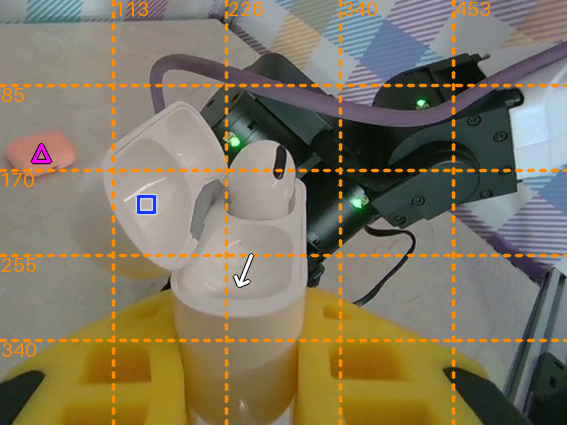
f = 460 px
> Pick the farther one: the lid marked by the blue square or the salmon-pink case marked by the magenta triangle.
The salmon-pink case.
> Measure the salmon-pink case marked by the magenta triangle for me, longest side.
About 61 mm.
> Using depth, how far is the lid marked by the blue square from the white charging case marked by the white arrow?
About 20 mm.
